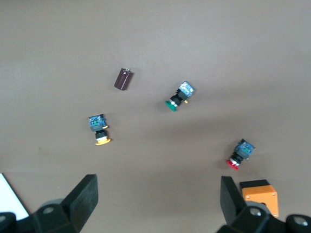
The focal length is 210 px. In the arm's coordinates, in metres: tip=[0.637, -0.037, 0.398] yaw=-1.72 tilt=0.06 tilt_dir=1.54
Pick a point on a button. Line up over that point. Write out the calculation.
Button: at (100, 130)
Where the gripper would land: (178, 107)
Offset right in the image ≈ -0.208 m
Offset up in the image ≈ -0.058 m
Image right, in the arm's axes = (cos(yaw), sin(yaw)) = (cos(-1.72), sin(-1.72)) = (-0.149, -0.989)
Image up, in the arm's axes = (-sin(yaw), cos(yaw)) = (0.989, -0.149)
Move = offset right * image right + offset up * image up = -0.208 * (-0.149, -0.989) + (-0.058) * (0.989, -0.149) = (-0.026, 0.214) m
Goal = tip + move = (0.637, -0.037) + (-0.026, 0.214) = (0.611, 0.177) m
Length of the move = sqrt((-0.026)^2 + 0.214^2) = 0.216 m
Lined up already (within 0.02 m)? 0.216 >= 0.02, so no
